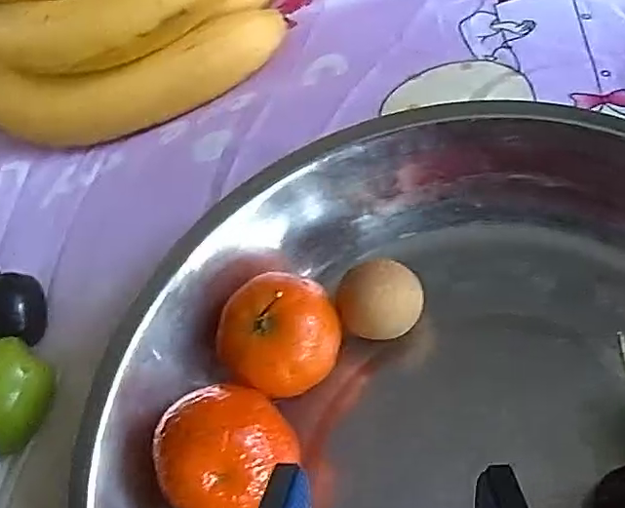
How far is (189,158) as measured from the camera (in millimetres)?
247

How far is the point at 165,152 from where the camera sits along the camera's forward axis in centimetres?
25.7

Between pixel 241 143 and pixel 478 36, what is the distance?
0.372 ft

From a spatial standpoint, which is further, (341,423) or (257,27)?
(257,27)

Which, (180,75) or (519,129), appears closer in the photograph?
(519,129)

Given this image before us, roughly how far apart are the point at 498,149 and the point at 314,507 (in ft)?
0.412

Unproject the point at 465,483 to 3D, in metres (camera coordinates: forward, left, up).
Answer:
(0.158, -0.043, -0.065)

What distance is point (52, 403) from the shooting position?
206mm

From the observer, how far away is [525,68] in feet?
0.747

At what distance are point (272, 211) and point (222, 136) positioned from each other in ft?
0.233

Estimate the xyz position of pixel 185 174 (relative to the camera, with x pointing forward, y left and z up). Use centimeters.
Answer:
(24.3, 5.3, 3.3)

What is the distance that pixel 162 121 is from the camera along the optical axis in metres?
0.274

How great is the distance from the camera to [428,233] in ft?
0.653

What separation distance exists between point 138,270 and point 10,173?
0.385 ft

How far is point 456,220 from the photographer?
19.7cm

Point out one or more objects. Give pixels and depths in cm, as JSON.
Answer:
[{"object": "longan", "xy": [381, 299], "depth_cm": 17.4}, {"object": "metal bowl", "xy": [523, 260], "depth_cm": 18.7}]

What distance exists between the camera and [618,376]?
16.0 cm

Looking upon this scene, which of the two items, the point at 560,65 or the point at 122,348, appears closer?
the point at 122,348
